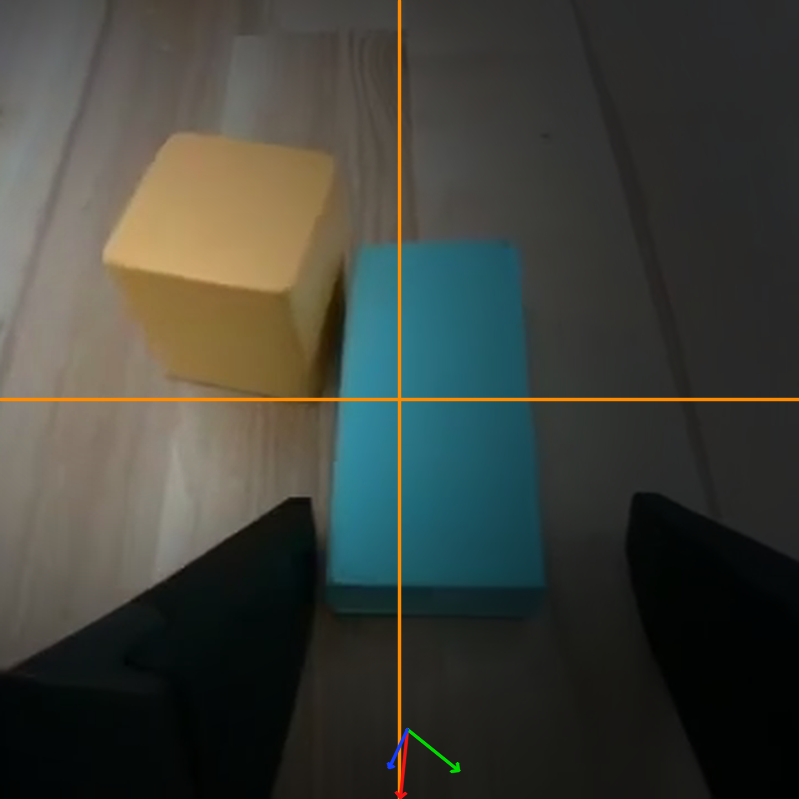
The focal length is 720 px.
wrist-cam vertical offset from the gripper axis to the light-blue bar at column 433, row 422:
0.017 meters up
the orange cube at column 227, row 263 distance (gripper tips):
0.054 meters
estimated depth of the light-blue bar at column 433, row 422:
0.105 meters
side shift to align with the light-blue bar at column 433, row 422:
0.006 meters to the left
